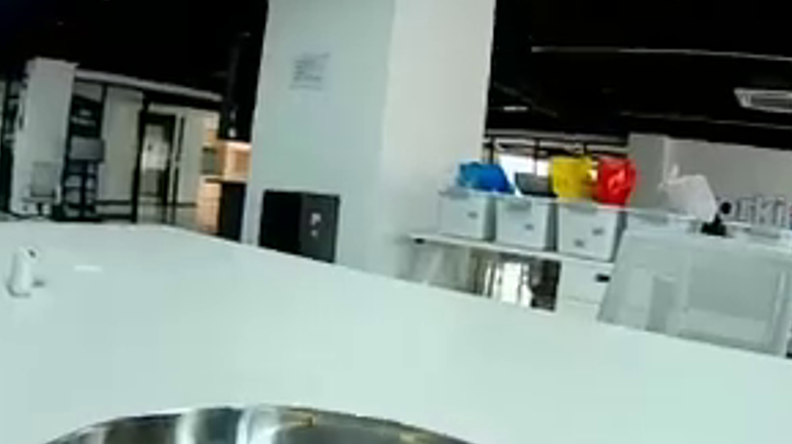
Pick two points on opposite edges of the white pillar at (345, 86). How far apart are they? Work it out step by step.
Actual size ≈ 134.3 cm
Endpoints: (261, 75), (484, 104)
Size in pixels = √((484 - 261)² + (104 - 75)²) = 225 px
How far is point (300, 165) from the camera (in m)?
3.13
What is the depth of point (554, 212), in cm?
239.6
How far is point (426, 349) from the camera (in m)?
0.73
